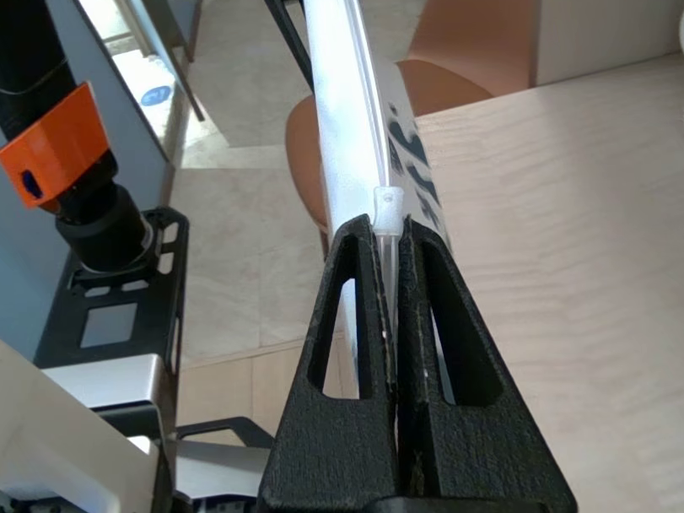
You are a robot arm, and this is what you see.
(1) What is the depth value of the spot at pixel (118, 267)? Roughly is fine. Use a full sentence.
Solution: The spot at pixel (118, 267) lies at roughly 0.6 m from the camera.
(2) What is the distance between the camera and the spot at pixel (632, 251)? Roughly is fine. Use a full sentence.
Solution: Looking through the camera, the spot at pixel (632, 251) is about 0.3 m away.
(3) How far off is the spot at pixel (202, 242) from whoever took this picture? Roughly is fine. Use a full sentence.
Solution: The scene depth at the spot at pixel (202, 242) is 1.6 m.
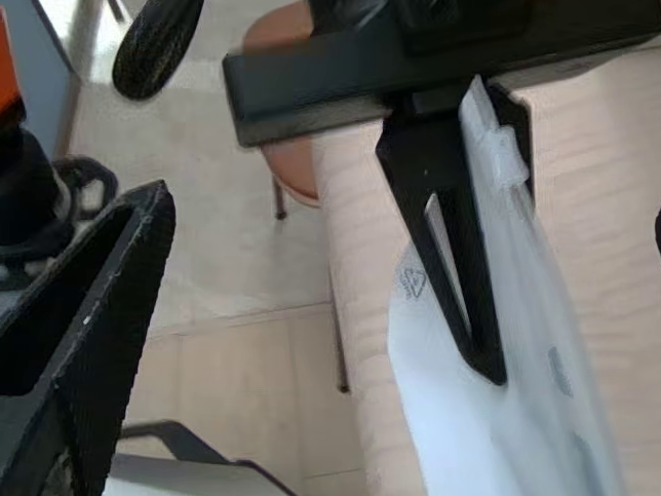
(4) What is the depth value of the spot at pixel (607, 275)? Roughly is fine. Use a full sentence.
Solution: The spot at pixel (607, 275) lies at roughly 0.3 m from the camera.
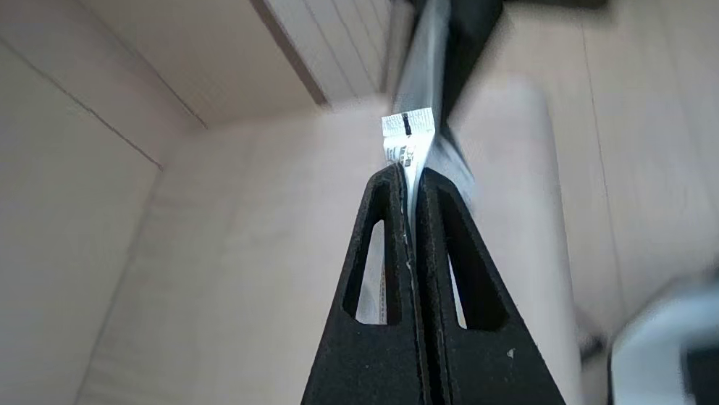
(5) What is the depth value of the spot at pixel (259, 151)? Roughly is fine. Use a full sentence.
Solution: The spot at pixel (259, 151) lies at roughly 0.4 m from the camera.
